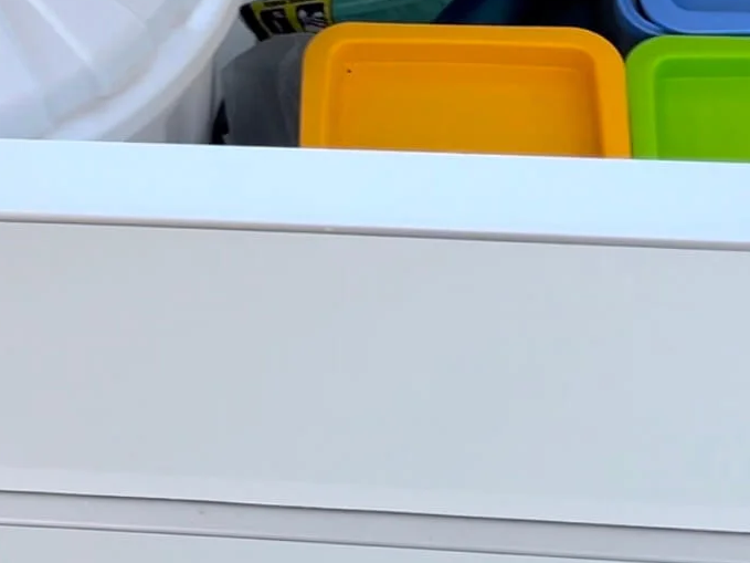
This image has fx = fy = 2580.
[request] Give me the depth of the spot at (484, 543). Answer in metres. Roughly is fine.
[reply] around 1.07 m
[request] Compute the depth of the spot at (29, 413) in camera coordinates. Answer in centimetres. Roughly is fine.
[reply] around 100 cm
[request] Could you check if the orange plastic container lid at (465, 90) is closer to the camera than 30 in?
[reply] no
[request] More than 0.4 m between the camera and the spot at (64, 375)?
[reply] yes
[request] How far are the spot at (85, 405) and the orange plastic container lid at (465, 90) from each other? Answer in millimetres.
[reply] around 241 mm
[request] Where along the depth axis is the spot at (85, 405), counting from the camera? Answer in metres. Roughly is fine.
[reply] around 0.99 m
